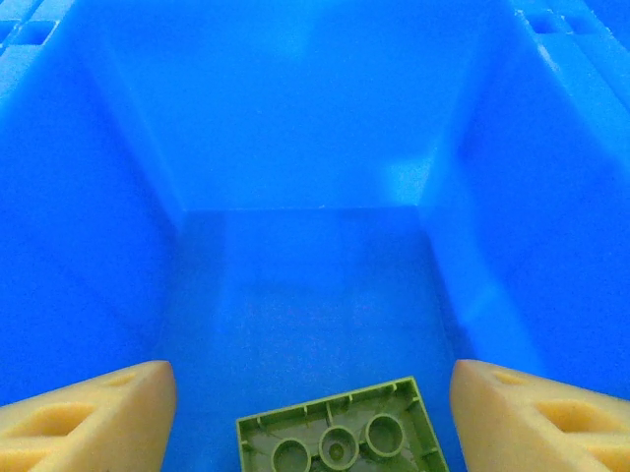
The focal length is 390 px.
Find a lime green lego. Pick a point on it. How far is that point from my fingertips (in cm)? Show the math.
Where the fingertips would meet: pixel (312, 383), depth ≈ 9.3 cm
Lime green lego: pixel (375, 428), depth ≈ 13.3 cm
Forward = object depth - fingertip depth = 13.3 - 9.3 = 4.0 cm
Right of the fingertips ≈ 2.2 cm
Down from the fingertips ≈ 3.1 cm
Total distance = √(forward² + right² + down²) = √(4.0² + 2.2² + 3.1²) = 5.5 cm
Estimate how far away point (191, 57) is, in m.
0.14
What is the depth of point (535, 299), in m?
0.11
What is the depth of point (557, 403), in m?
0.07
